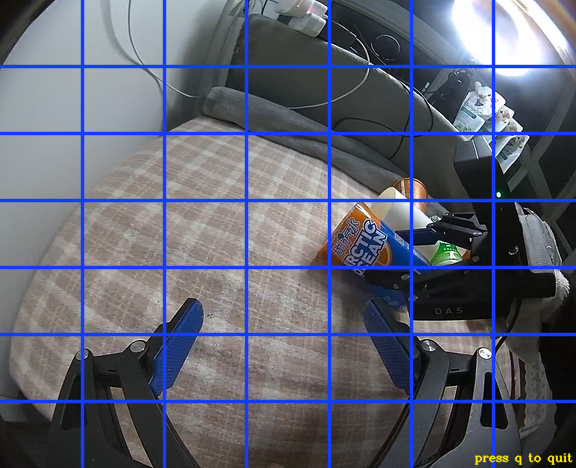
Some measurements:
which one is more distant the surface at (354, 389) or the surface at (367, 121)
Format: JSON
{"result": "surface at (367, 121)"}
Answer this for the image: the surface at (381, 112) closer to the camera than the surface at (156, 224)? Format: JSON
{"result": false}
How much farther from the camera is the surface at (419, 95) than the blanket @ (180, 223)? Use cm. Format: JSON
{"result_cm": 9.3}
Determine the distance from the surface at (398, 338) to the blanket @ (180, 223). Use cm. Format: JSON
{"result_cm": 18.9}
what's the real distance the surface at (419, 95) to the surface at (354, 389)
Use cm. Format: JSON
{"result_cm": 44.9}
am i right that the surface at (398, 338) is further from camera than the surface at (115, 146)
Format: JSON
{"result": false}
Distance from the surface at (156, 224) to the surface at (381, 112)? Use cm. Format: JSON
{"result_cm": 37.7}
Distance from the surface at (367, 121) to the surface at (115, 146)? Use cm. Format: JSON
{"result_cm": 40.3}
